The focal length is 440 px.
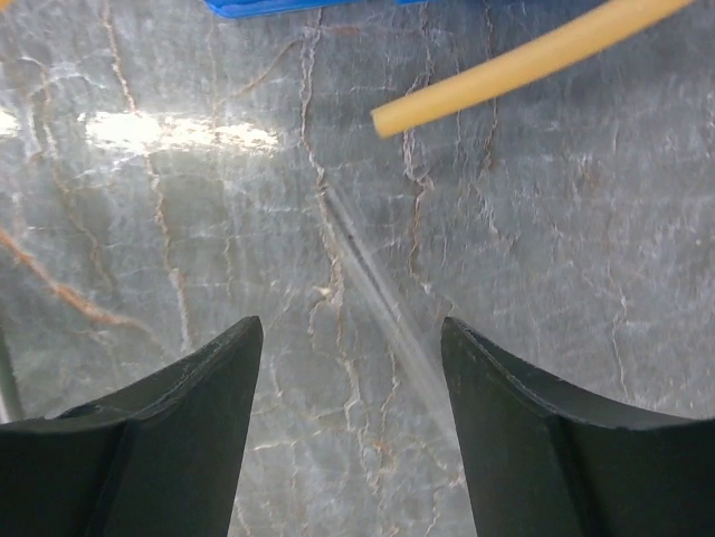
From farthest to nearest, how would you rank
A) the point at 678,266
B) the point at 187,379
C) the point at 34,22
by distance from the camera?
the point at 678,266, the point at 34,22, the point at 187,379

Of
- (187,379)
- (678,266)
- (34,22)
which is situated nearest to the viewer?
(187,379)

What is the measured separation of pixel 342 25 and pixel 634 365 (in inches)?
7.94

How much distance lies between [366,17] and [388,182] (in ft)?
0.196

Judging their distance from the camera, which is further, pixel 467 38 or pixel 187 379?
pixel 467 38

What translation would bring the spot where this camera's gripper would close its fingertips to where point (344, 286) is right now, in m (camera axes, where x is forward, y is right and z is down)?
(0.047, -0.003, -0.013)

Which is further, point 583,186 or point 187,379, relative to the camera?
point 583,186

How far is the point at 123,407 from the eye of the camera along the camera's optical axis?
7.6cm

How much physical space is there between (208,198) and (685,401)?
0.822 feet

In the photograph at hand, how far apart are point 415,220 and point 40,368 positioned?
0.197 m

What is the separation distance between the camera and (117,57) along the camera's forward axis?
159 millimetres

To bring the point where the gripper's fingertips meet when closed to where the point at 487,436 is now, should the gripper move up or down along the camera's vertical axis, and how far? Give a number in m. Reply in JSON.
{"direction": "down", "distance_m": 0.017}

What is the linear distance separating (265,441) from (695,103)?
9.62 inches

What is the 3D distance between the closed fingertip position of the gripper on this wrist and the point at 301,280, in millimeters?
53

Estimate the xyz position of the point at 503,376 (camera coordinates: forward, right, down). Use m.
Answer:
(0.092, 0.031, 0.023)

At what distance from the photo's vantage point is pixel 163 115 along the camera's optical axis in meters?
0.167

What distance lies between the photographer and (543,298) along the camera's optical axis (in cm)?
19.7

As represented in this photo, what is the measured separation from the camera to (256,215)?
7.20 inches

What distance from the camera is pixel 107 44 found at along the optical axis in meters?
0.158

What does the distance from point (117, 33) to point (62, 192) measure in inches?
2.71

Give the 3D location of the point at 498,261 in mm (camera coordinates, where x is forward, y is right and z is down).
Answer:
(190, 62, -4)

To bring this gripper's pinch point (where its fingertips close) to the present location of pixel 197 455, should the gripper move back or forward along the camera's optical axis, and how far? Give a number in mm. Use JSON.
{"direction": "back", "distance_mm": 59}

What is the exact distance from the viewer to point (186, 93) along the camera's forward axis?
164 mm

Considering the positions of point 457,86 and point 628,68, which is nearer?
point 457,86

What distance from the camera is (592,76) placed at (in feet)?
0.525

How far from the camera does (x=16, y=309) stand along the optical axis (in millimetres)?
202

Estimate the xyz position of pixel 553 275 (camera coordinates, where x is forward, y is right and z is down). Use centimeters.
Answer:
(19.2, 8.8, 0.3)
